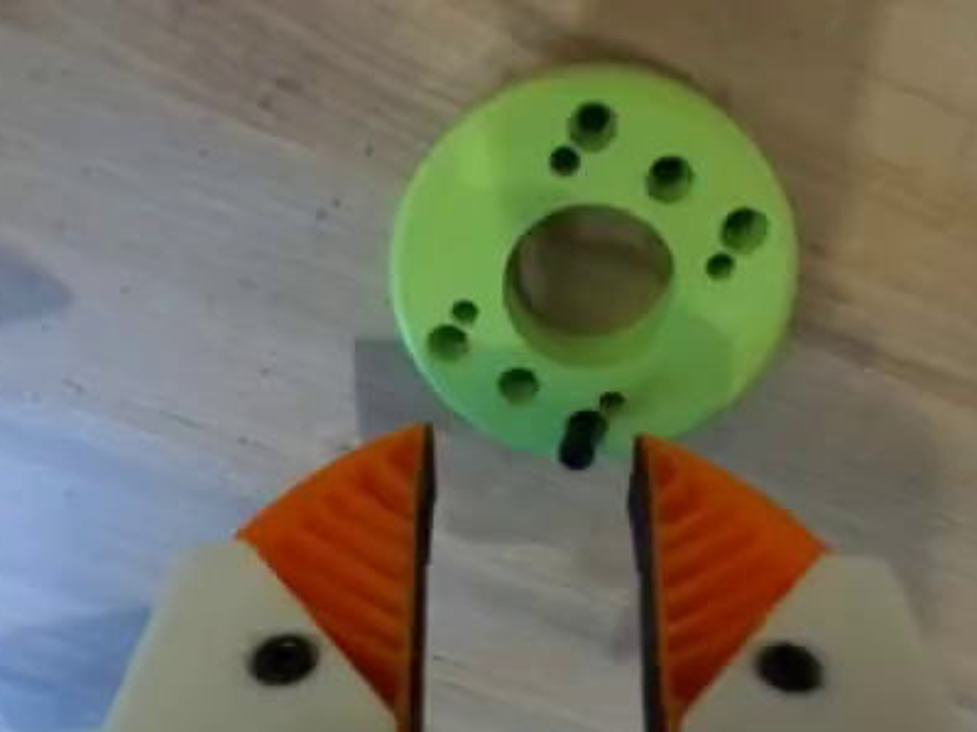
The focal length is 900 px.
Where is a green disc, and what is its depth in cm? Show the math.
Location: (596, 138)
Edge pixels: (424, 374), (758, 151)
Size in the image = sqrt((758 - 424)**2 + (374 - 151)**2) = 402 px
Physical size ~ 8.7 cm
Depth = focal length * physical size / size in the image = 900 * 8.7 / 402 = 19.5 cm
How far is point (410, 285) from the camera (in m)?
0.199
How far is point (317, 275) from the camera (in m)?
0.218
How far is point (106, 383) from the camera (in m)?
0.236
